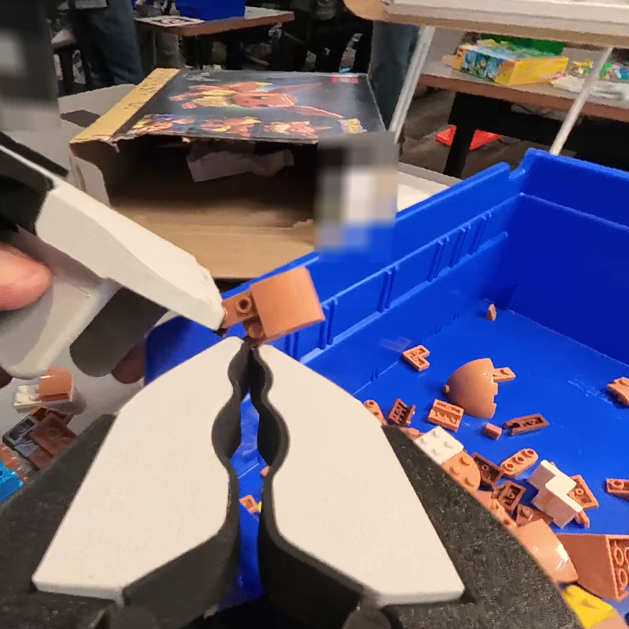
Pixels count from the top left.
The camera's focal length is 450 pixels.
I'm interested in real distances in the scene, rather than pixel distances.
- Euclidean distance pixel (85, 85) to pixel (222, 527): 108 inches.
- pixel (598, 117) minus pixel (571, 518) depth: 50 inches.
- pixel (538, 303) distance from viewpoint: 13 inches.
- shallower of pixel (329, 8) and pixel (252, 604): Pixel (252, 604).
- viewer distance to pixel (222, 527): 3 inches.
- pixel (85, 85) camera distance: 90 inches.
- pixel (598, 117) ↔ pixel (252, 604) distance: 66 inches.
